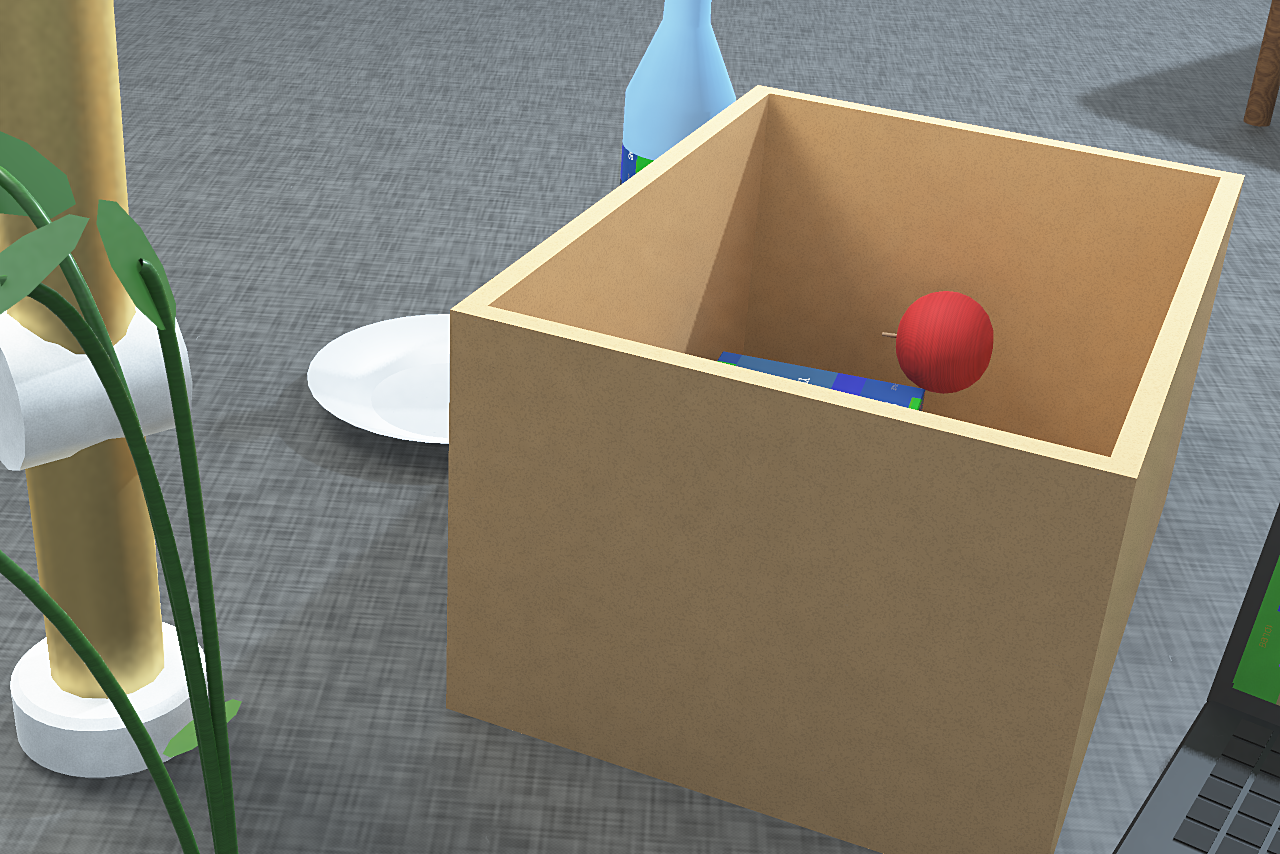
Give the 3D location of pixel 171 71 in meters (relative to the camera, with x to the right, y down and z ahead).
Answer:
(-0.482, -0.366, 1.743)

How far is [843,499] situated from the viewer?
0.707 m

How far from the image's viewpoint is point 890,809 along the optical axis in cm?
76.5

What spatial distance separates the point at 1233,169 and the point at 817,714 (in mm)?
1119

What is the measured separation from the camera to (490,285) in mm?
773

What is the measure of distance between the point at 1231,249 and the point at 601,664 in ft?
2.990

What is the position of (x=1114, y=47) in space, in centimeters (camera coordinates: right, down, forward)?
(57.8, -46.2, 206.1)

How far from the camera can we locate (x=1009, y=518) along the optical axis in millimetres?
680

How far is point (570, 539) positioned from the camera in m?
0.774

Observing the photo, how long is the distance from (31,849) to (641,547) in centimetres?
30.0

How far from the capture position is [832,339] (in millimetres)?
1116

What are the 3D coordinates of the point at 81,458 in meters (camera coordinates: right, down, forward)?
(-0.239, 0.014, 0.725)

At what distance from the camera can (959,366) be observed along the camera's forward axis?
3.278 feet

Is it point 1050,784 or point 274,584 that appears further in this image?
point 274,584

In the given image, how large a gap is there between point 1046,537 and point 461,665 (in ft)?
1.002

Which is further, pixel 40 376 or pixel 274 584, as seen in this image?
pixel 274 584

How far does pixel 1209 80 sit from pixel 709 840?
57.51 inches

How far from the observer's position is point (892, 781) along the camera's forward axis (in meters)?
0.758

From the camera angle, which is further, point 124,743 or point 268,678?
point 268,678

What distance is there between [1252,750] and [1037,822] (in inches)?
6.65

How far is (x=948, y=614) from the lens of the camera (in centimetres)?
71.0

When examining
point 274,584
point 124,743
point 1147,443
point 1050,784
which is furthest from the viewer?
point 274,584

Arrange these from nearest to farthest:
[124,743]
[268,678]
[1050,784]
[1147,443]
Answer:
[1147,443]
[1050,784]
[124,743]
[268,678]
